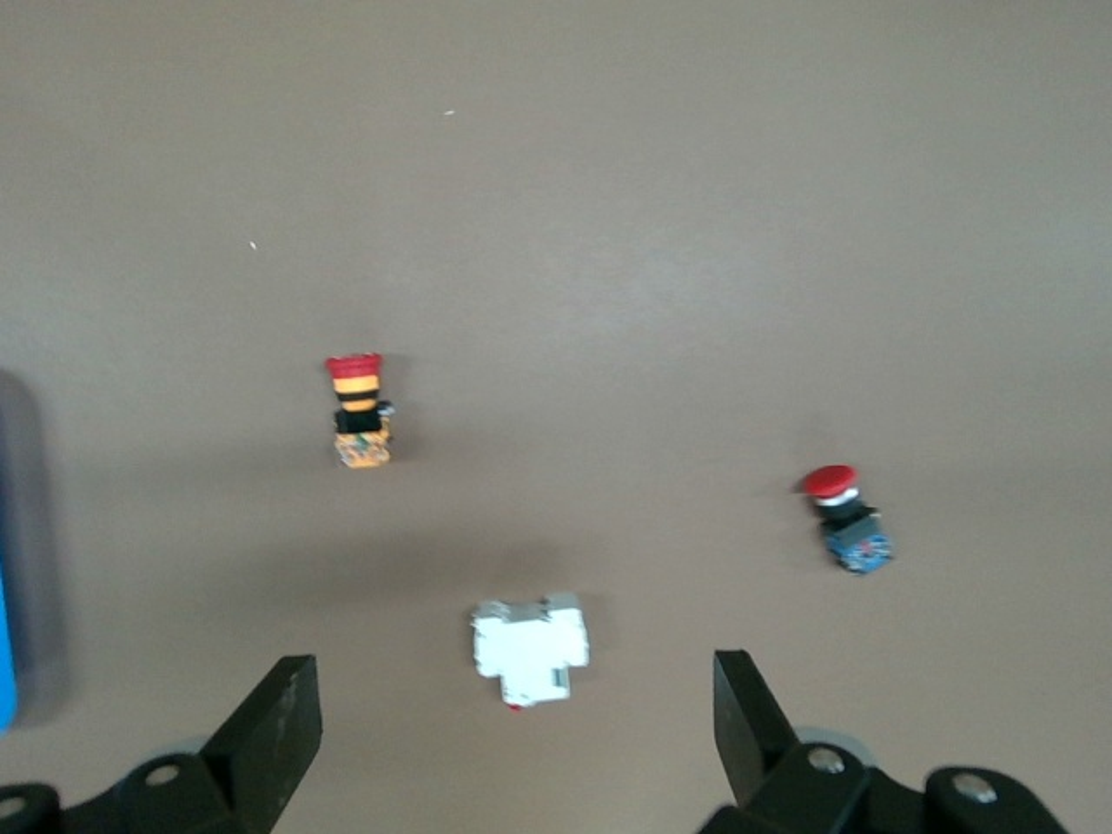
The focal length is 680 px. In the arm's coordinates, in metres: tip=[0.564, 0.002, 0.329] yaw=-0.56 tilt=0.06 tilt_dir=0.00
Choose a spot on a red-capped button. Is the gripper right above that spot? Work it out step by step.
Red-capped button: at (827, 482)
Going straight down, the gripper lands at: (518, 462)
Gap right in the image ≈ 0.228 m
Gap up in the image ≈ -0.017 m
Image right, in the arm's axes = (cos(yaw), sin(yaw)) = (cos(-0.56), sin(-0.56)) = (0.847, -0.531)
Image up, in the arm's axes = (-sin(yaw), cos(yaw)) = (0.531, 0.847)
Move = gap right * image right + gap up * image up = 0.228 * (0.847, -0.531) + (-0.017) * (0.531, 0.847) = (0.184, -0.135) m
New position = tip + move = (0.564, 0.002) + (0.184, -0.135) = (0.748, -0.133) m
Length of the move = sqrt(0.184^2 + (-0.135)^2) = 0.228 m
Lined up (within 0.02 m)? 0.228 >= 0.02, so no
